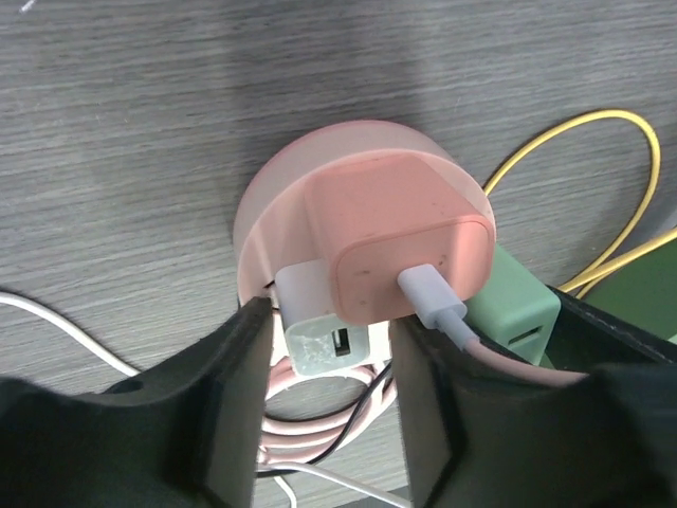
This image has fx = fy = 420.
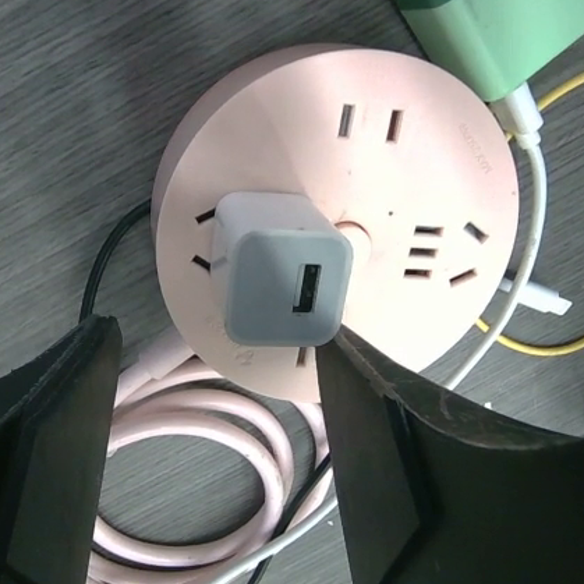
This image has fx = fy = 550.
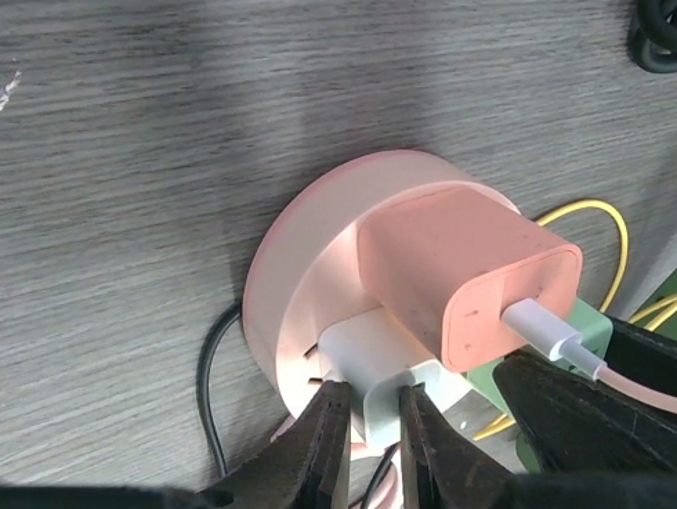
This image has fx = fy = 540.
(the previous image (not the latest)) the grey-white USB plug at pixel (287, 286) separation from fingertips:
41 mm.
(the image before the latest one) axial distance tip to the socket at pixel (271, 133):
25 mm.
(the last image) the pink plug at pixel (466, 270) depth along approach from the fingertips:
5 mm.
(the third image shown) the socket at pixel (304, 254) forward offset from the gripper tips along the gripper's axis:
30 mm.
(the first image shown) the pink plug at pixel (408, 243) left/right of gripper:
Right.
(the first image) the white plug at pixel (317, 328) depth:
121 mm.
